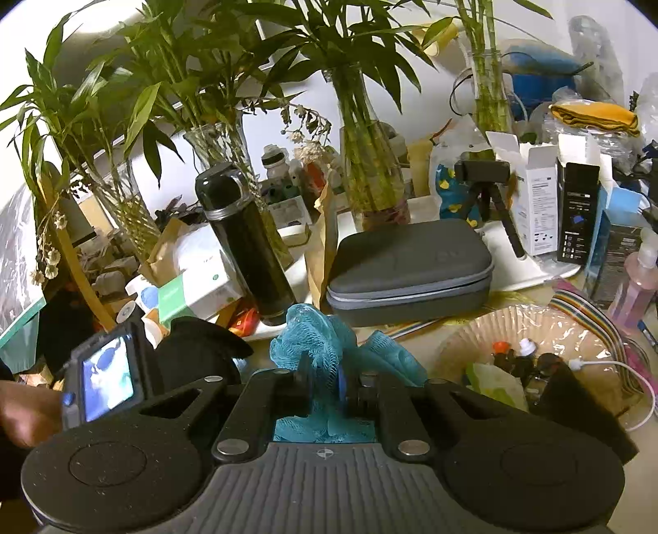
For the log: distance between the surface at column 342, row 312 and the surface at column 302, row 250 in inches?
=> Approx. 10.5 inches.
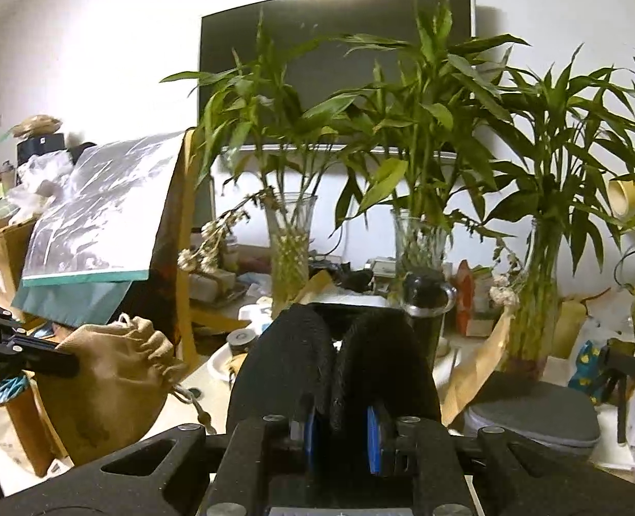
For the log: distance between the surface at column 281, row 84 and the surface at column 498, row 477 in inches?
=> Approx. 26.0 inches.
